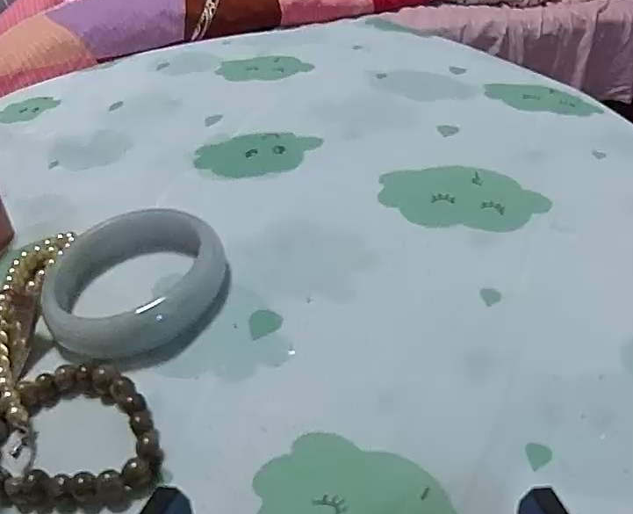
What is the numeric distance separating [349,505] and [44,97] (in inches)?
15.84

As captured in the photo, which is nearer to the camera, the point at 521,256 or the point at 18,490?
the point at 18,490

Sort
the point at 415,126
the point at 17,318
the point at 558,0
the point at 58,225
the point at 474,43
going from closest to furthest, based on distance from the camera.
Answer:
1. the point at 17,318
2. the point at 58,225
3. the point at 415,126
4. the point at 474,43
5. the point at 558,0

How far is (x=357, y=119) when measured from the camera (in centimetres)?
28.1

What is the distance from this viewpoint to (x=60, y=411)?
6.11 inches

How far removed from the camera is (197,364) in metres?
0.166

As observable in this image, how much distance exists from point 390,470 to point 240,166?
174 millimetres

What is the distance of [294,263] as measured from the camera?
198mm

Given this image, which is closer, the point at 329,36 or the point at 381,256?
the point at 381,256

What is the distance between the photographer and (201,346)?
0.561 feet

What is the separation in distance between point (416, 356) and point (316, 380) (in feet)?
0.101

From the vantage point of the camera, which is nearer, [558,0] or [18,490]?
[18,490]

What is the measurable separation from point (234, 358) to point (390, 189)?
10.4 cm

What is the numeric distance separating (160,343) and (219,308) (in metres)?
0.024

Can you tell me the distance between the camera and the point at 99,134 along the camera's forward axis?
316mm

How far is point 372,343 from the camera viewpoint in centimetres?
16.3

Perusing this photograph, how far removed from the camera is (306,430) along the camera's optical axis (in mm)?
140

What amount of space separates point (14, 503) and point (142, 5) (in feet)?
3.081

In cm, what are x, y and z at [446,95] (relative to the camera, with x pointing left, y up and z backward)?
(-7.3, 9.6, -29.7)

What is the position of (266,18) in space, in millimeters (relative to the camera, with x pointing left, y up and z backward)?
(97, 455, -947)

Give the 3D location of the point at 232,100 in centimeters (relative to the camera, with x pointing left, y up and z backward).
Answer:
(5.2, 9.8, -32.2)

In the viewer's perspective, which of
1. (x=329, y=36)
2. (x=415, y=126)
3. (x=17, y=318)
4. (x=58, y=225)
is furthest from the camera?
(x=329, y=36)

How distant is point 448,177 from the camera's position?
23.1 cm
